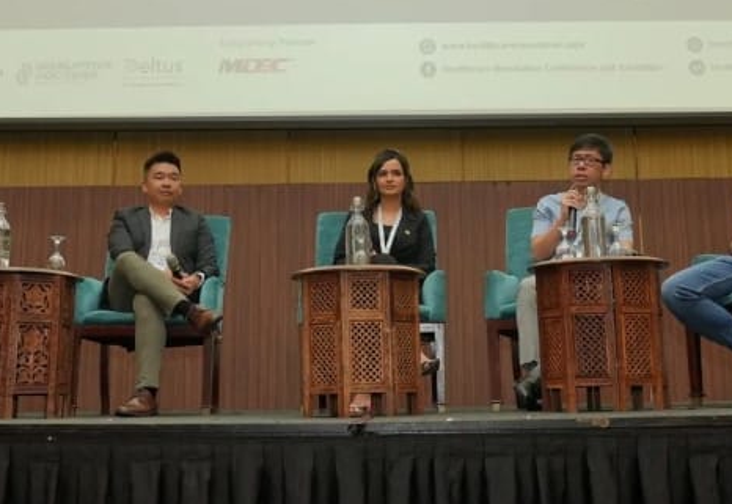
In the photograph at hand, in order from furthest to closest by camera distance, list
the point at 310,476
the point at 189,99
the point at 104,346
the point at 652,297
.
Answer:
the point at 189,99, the point at 104,346, the point at 652,297, the point at 310,476

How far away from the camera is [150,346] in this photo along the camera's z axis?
4099 mm

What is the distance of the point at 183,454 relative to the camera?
2.91 m

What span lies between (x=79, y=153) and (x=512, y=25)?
1.99 meters

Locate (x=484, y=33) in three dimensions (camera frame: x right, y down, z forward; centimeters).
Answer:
(51, -94, 548)

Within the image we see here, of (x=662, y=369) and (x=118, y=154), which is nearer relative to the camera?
(x=662, y=369)

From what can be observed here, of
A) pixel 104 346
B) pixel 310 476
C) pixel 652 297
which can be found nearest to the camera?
pixel 310 476

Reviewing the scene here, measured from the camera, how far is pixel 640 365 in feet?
11.6

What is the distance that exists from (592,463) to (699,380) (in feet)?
5.06

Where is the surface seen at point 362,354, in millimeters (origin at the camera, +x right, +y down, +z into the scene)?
(-10, 273, 3491)

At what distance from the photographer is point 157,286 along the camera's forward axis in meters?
4.13

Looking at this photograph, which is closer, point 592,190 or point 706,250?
point 592,190

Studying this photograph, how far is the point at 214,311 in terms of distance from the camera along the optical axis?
14.3ft

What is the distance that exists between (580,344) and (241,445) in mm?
1097

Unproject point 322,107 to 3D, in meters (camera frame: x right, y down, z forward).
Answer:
(-0.19, -0.62, 5.47)

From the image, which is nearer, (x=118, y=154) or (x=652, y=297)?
(x=652, y=297)

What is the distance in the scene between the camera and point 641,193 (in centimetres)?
565

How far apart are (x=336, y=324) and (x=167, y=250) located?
1.05m

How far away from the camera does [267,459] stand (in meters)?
2.90

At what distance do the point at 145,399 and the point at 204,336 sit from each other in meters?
0.47

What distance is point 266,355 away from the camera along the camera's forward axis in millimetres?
5643

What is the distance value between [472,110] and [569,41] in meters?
0.53

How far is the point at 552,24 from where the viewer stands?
549cm
